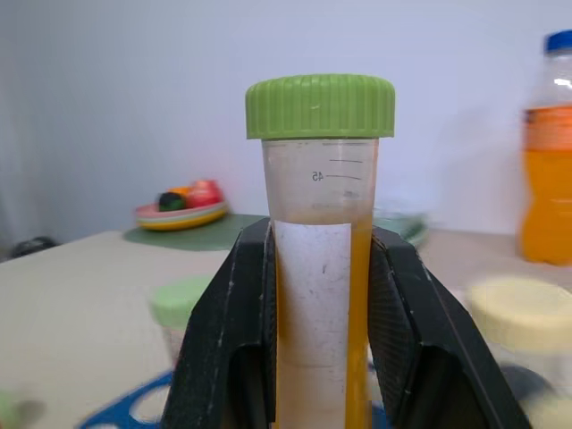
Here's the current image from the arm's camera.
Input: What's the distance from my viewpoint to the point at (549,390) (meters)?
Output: 0.125 m
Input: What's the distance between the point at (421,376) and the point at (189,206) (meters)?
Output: 0.739 m
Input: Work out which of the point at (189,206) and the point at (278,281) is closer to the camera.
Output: the point at (278,281)
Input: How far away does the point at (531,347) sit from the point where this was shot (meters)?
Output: 0.115 m
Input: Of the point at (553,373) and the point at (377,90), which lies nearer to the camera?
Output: the point at (377,90)
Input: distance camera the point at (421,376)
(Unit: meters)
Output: 0.060 m
